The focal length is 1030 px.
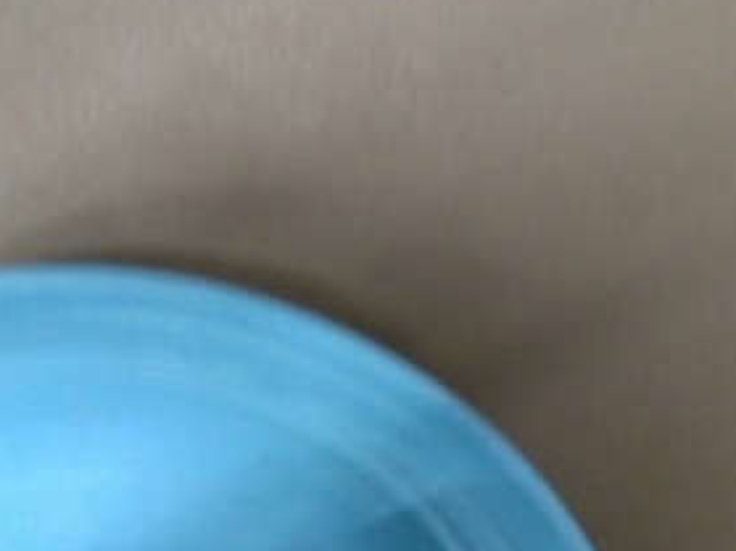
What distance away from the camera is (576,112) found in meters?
0.18

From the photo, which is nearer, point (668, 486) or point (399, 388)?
point (399, 388)

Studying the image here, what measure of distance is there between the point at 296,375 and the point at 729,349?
3.16 inches

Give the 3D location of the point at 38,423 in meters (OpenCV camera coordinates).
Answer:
(-0.056, 0.025, 0.170)

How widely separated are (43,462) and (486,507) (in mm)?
76

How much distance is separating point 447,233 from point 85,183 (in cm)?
6.2

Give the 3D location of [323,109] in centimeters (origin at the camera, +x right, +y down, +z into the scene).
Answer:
(-0.8, -2.8, 17.6)

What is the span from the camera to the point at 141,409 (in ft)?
0.56

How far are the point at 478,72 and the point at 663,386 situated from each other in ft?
0.21

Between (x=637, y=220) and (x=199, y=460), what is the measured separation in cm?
8.7

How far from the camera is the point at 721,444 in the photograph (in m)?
0.19

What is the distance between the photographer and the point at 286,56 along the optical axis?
17.4 centimetres

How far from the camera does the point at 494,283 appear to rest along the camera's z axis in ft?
0.60

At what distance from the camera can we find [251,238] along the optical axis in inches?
6.96

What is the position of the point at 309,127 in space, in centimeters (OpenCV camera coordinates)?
(-1.0, -2.5, 17.6)

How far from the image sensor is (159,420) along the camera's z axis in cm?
17.2

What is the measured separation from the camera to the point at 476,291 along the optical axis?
182 mm

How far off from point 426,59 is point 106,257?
0.06 metres

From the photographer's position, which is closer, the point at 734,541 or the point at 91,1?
the point at 91,1

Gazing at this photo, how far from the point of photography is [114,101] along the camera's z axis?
0.564 feet

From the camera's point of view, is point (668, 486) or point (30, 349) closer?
point (30, 349)
